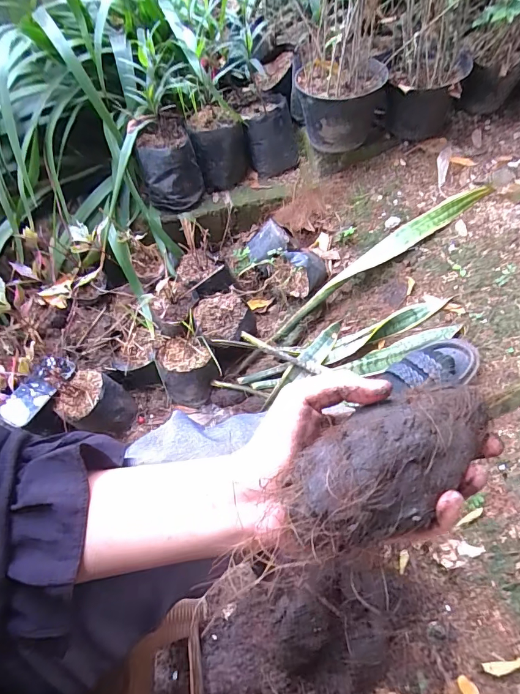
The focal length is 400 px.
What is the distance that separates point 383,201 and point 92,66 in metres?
0.649

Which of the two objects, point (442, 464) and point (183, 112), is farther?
point (183, 112)

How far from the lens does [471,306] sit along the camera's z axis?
69.2 centimetres

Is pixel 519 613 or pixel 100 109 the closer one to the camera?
pixel 519 613

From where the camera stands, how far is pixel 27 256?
2.868 ft

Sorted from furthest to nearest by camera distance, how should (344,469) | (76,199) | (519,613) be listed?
1. (76,199)
2. (519,613)
3. (344,469)

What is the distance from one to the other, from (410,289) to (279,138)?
0.466m

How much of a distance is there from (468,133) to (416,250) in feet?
1.144

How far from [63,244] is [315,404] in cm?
83.3

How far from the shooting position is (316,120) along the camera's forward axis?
31.49 inches

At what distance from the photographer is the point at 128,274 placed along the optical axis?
86.5cm

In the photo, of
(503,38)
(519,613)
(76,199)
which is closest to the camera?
(519,613)

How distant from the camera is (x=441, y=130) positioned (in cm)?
87.4

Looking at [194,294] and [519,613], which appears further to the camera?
[194,294]

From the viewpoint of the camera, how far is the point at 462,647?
52.7 cm

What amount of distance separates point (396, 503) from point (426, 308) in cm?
61.1

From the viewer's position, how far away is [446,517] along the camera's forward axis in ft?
0.593

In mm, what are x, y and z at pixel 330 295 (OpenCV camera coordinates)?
(146, -108, 818)

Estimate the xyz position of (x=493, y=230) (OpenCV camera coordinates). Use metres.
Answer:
(0.444, -0.222, 0.752)

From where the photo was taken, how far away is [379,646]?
0.538 metres

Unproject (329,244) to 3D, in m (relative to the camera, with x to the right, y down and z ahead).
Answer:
(0.150, -0.222, 0.855)

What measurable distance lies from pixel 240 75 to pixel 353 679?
112.9 cm

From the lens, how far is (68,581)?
23.2 centimetres
